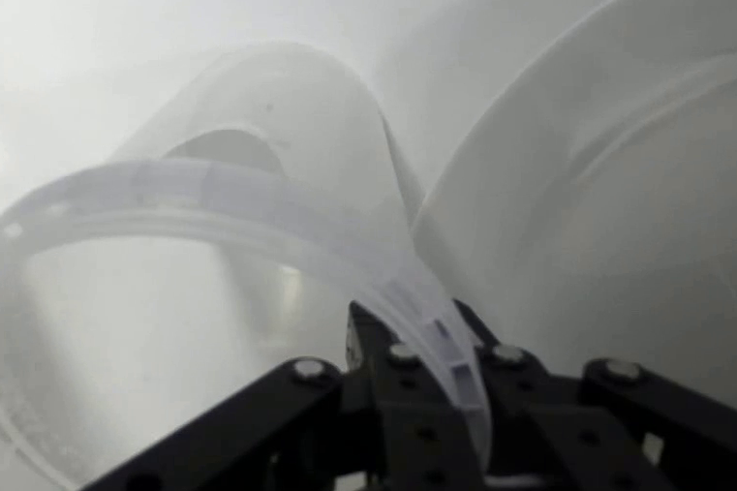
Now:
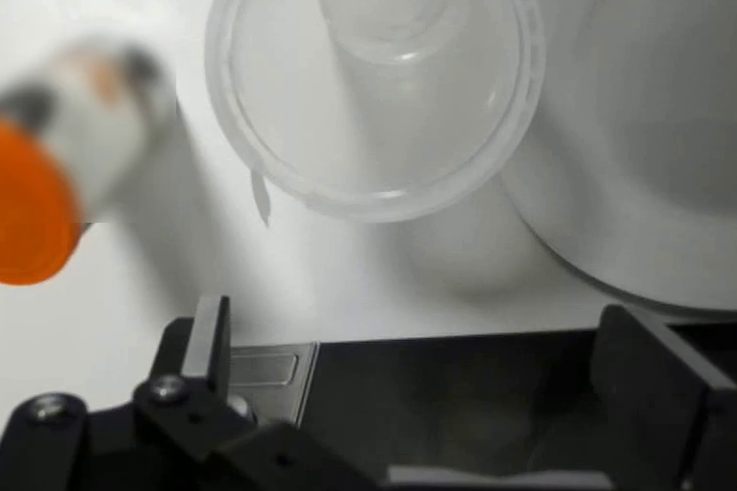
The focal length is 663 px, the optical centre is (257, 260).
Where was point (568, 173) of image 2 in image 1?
hidden
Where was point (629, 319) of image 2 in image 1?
on the gripper
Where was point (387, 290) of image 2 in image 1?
hidden
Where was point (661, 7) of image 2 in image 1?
[622, 217]
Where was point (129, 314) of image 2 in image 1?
out of view
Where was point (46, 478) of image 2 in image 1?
on the gripper
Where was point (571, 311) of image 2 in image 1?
out of view
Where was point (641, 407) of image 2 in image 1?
on the gripper
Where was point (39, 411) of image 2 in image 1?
on the gripper
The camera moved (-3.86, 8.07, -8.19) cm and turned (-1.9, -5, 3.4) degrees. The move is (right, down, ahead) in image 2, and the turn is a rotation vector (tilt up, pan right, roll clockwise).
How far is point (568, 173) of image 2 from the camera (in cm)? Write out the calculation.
In image 1: hidden, so can't triangulate
Depth ~ 33.2 cm
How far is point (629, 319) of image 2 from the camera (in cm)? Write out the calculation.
In image 1: it moves with the camera, so can't triangulate
Depth ~ 15.1 cm
